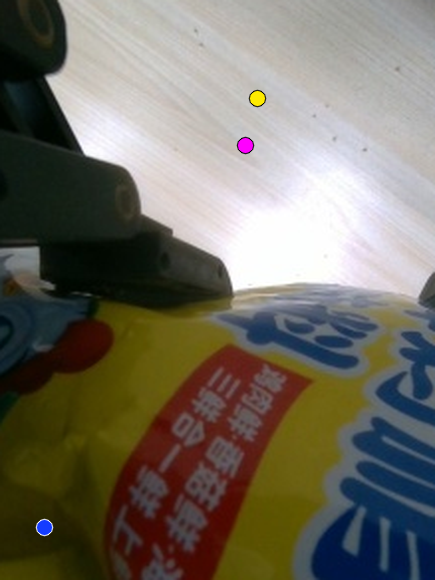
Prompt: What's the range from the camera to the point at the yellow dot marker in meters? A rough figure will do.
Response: 0.23 metres

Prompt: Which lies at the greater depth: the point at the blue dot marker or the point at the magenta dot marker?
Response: the point at the magenta dot marker

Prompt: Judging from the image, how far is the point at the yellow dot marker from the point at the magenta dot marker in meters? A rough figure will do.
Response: 0.04 metres

